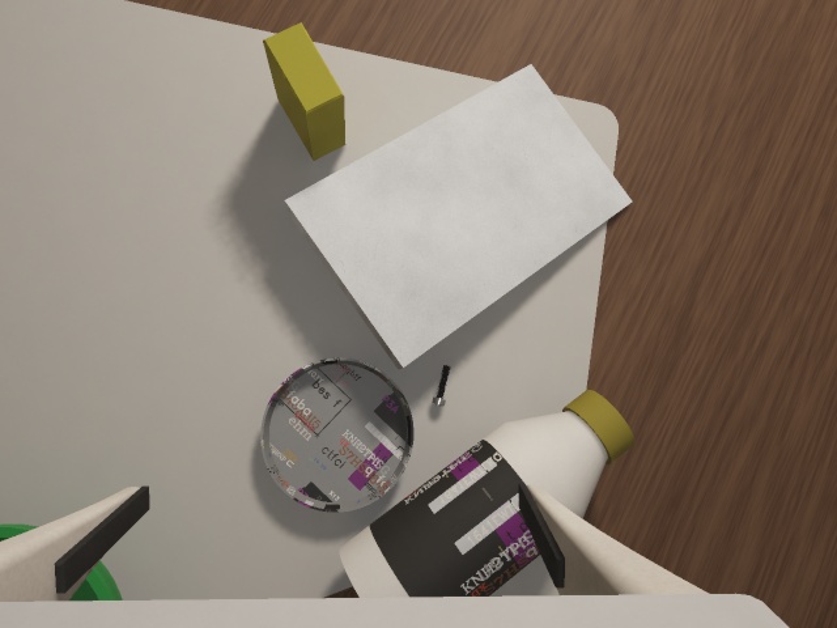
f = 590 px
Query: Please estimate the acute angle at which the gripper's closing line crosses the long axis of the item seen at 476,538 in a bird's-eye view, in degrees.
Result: Approx. 35 deg.
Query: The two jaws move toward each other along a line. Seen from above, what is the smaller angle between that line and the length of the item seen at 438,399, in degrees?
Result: Approx. 76 deg.
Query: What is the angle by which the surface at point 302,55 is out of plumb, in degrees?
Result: Approx. 90 deg.
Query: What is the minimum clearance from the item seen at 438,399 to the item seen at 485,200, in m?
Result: Approx. 0.01 m.
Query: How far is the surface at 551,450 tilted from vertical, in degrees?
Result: Approx. 54 deg.
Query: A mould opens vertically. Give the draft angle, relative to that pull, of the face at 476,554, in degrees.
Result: Approx. 85 deg.
